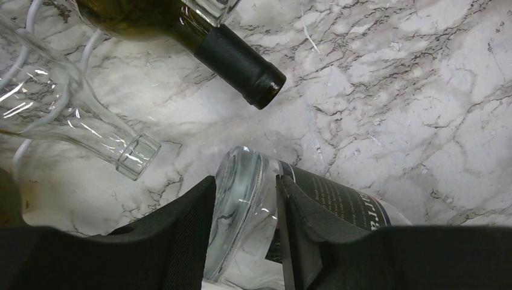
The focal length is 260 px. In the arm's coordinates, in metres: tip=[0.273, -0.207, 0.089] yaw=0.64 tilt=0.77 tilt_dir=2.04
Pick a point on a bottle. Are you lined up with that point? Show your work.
Bottle: at (246, 222)
Where the gripper would land if lowered straight down: (242, 175)
Offset right in the image ≈ 0.002 m
Offset up in the image ≈ -0.026 m
Image right, in the arm's axes = (cos(yaw), sin(yaw)) = (cos(0.64), sin(0.64)) = (0.802, 0.597)
Image up, in the arm's axes = (-sin(yaw), cos(yaw)) = (-0.597, 0.802)
Move = offset right * image right + offset up * image up = 0.002 * (0.802, 0.597) + (-0.026) * (-0.597, 0.802) = (0.017, -0.020) m
Goal = tip + move = (0.273, -0.207) + (0.017, -0.020) = (0.290, -0.227) m
Length of the move = sqrt(0.017^2 + (-0.020)^2) = 0.026 m
Lined up (within 0.02 m)? 0.026 >= 0.02, so no
